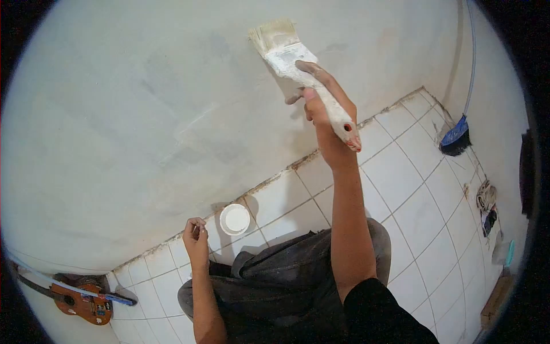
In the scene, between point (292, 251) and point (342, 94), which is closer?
point (342, 94)

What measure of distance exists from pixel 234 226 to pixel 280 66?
42.8 cm

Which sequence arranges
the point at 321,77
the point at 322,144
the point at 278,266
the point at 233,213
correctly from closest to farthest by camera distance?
the point at 321,77
the point at 322,144
the point at 278,266
the point at 233,213

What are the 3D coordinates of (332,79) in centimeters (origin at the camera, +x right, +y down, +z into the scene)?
(8.1, -11.4, 18.0)

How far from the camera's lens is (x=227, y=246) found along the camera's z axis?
0.572 metres

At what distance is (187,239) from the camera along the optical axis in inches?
15.12

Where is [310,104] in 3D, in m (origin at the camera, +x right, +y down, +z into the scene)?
(0.053, -0.081, 0.189)

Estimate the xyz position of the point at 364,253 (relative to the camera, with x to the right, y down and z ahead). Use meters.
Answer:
(0.174, 0.138, 0.248)

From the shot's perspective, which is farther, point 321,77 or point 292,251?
point 292,251

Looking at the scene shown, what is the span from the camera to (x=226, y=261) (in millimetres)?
548

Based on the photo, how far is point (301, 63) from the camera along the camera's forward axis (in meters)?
0.180

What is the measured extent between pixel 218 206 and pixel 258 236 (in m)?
0.176

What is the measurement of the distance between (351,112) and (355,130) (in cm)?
3.0

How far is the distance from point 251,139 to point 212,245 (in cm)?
42.1

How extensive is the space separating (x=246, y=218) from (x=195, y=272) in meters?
0.208

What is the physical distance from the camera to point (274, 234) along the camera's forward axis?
0.546 metres

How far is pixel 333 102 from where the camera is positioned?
0.184 m

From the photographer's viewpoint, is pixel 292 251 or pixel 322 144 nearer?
pixel 322 144

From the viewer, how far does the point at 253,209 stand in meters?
0.596

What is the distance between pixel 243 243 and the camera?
1.849 ft

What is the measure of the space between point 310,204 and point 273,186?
0.470 ft

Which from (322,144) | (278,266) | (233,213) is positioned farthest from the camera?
(233,213)

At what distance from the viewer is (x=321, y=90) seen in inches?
7.33
